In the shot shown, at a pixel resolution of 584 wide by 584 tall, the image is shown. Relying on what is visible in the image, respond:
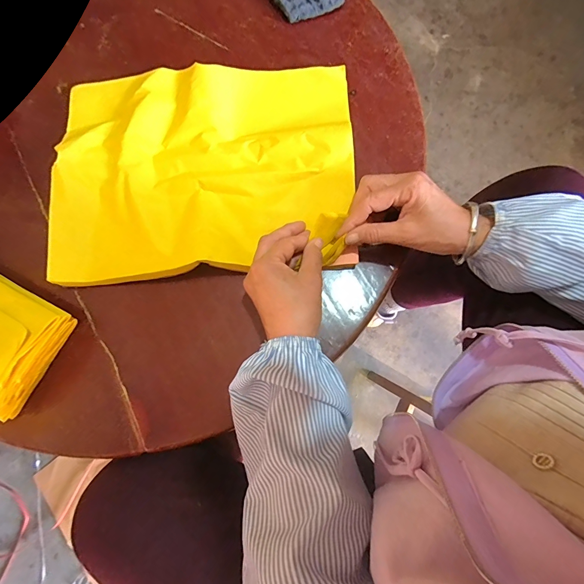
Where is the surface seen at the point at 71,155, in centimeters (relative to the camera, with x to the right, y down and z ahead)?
(-24.9, -15.4, 38.4)

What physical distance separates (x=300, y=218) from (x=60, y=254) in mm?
270

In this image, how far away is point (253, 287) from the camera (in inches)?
12.84

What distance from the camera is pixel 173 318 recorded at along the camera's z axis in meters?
0.389

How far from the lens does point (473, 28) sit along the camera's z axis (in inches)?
41.22

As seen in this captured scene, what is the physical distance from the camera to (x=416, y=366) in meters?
0.861

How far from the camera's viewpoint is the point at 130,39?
465mm

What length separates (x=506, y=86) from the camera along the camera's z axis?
1.017 metres

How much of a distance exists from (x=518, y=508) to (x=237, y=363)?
271 millimetres

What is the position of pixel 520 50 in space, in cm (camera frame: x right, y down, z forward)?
(70.0, -73.8, 104.1)

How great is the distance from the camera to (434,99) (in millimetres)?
996

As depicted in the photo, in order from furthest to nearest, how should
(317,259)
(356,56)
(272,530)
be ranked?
(356,56) > (317,259) > (272,530)

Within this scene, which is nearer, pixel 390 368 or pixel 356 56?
pixel 356 56

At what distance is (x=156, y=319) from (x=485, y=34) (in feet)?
4.223

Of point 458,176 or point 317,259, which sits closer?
point 317,259

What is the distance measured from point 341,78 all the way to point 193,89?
0.181m

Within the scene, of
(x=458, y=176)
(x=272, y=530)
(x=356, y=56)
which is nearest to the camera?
(x=272, y=530)

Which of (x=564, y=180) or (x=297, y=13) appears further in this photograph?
(x=297, y=13)

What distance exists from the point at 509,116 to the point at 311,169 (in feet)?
3.109

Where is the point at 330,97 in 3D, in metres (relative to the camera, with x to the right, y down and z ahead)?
(0.047, -0.240, 0.418)

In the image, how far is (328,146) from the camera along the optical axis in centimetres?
38.9

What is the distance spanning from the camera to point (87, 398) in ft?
1.240

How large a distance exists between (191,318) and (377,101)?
1.164 ft
